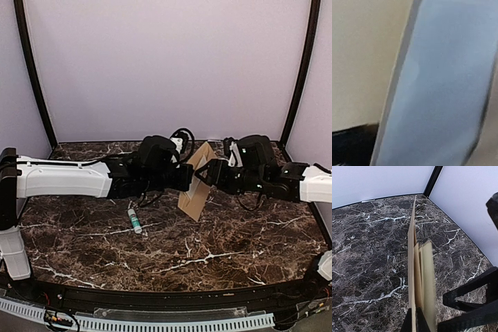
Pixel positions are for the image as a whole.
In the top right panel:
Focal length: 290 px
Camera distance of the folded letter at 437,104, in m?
0.100
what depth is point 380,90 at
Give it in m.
0.096
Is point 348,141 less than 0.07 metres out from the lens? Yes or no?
no
